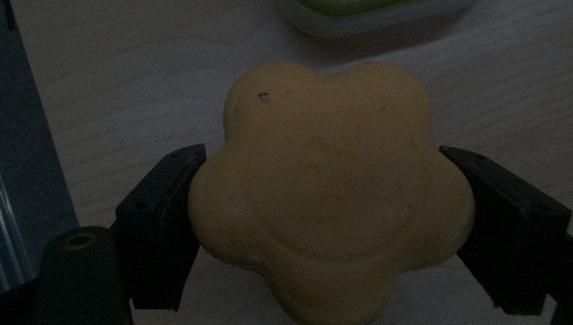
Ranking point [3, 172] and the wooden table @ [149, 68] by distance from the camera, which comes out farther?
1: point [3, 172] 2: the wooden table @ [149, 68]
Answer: 1
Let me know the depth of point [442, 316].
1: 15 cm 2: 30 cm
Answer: 1
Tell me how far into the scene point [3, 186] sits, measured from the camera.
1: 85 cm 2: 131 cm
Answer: 1
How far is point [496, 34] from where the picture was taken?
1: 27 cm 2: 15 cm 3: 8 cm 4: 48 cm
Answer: 2
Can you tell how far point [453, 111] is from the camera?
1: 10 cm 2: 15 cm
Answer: 2
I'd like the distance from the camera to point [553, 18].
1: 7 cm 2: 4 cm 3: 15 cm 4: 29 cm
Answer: 3
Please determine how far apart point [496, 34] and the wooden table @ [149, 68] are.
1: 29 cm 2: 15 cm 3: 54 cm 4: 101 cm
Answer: 2
